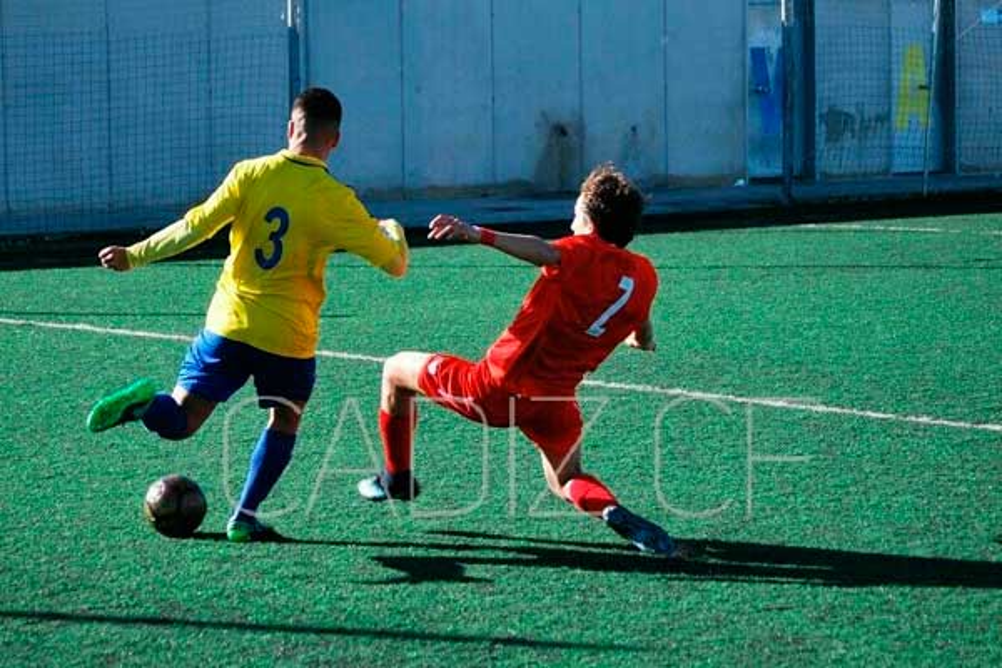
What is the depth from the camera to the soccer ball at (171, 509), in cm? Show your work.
Edge pixels: (143, 506), (207, 506)
Physical size across the view ≈ 22.9 cm
Size in pixels = 207 - 143 = 64 px
Focal length ≈ 3770 px
Depth = focal length · physical size / size in pixels = 3770 · 22.9 / 64 = 1349.0 cm
